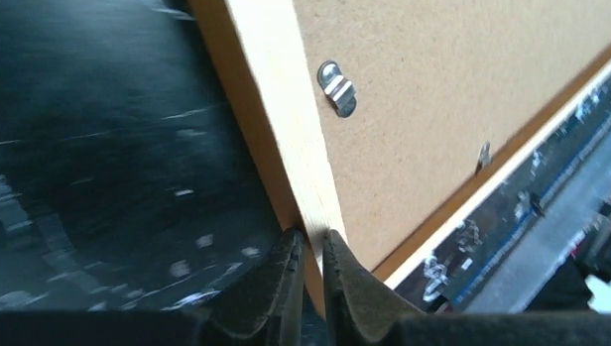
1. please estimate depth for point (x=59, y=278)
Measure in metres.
Around 0.109 metres.
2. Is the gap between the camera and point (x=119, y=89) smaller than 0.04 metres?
No.
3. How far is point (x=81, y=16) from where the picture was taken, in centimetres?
Maybe 8.4 centimetres.
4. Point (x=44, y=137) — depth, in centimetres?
The camera is 9.0 centimetres from point (x=44, y=137).
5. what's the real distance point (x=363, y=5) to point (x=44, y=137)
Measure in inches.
I get 3.7 inches.
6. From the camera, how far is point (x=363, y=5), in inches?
Depth: 5.2 inches.
